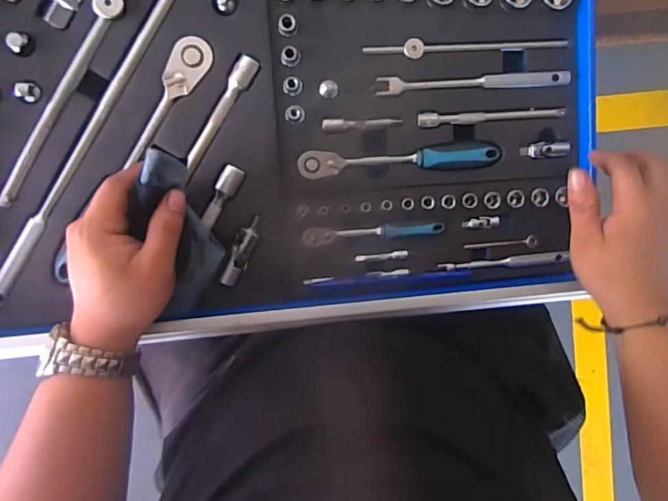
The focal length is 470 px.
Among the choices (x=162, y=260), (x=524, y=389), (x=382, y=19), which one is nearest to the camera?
(x=162, y=260)

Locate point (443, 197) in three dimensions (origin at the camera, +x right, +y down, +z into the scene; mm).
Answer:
(103, -50, 433)

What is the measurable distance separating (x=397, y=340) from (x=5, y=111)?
39.3 cm

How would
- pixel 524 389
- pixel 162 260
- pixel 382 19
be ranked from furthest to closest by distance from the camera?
pixel 524 389 > pixel 382 19 > pixel 162 260

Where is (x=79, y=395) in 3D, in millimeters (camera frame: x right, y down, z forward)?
(-187, 107, 374)

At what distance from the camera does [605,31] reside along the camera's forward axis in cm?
125.2

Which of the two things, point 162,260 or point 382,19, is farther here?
point 382,19

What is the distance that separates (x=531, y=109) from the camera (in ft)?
1.435

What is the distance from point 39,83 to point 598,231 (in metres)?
0.480

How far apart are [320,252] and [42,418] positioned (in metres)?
0.244

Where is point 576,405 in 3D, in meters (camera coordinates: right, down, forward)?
(0.258, 0.164, 0.490)

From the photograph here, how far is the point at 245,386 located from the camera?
1.367ft

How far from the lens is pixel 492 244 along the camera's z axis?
455 mm

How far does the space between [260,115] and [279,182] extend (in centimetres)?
6.1

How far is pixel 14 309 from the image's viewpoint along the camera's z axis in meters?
0.459

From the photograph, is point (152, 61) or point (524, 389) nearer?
point (152, 61)

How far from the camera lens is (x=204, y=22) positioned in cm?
41.3

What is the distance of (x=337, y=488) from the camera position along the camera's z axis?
408mm

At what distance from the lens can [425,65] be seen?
0.423 metres

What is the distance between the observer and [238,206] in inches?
17.36

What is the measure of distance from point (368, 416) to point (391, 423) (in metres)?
0.023

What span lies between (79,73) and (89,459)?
0.315 metres
